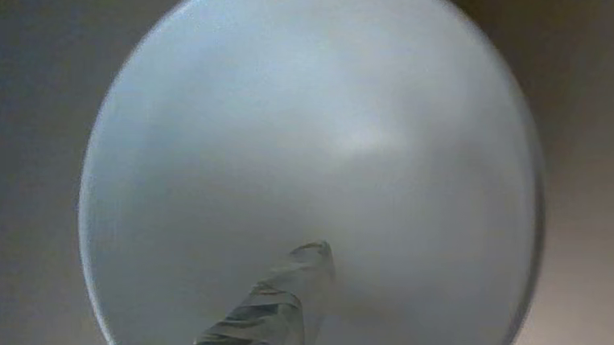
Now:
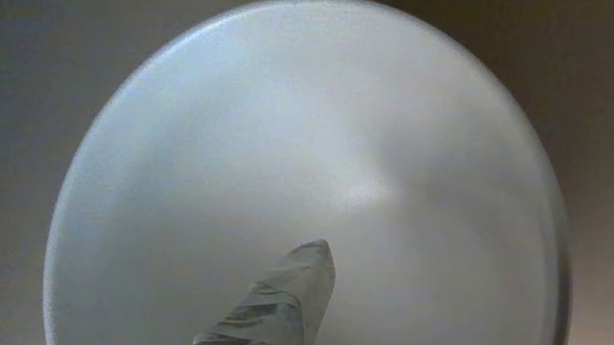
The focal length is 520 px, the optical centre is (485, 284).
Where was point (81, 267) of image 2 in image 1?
[114, 222]
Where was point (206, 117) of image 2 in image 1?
[213, 80]
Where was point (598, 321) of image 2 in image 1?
[582, 249]
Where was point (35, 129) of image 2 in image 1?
[43, 110]
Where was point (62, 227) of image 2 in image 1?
[94, 186]
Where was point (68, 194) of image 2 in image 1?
[96, 156]
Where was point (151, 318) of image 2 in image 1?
[179, 266]
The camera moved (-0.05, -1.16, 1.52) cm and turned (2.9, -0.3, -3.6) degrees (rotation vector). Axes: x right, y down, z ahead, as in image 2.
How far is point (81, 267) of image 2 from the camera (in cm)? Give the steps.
Match in image 1: (114, 222)
Lens distortion: small
Corrected for the turn = (114, 222) rotated by (-2.9, 0.3, 3.6) degrees = (124, 226)
Parallax in x = 124 - 81 = 43 px
Pixels from centre = 124 - 485 = -361 px
Depth = (focal length * move right - pixels from centre * move ahead) / parallax = (520 * (-0.05) - (-361) * 1.52) / 43 = (-26 - (-548.72)) / 43 = 522.72 / 43 = 12.2 cm
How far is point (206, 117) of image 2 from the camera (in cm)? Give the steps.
Match in image 1: (213, 80)
Lens distortion: small
Corrected for the turn = (213, 80) rotated by (-2.9, 0.3, 3.6) degrees = (234, 94)
Parallax in x = 234 - 206 = 28 px
Pixels from centre = 234 - 485 = -251 px
Depth = (focal length * move right - pixels from centre * move ahead) / parallax = (520 * (-0.05) - (-251) * 1.52) / 28 = (-26 - (-381.52)) / 28 = 355.52 / 28 = 12.7 cm
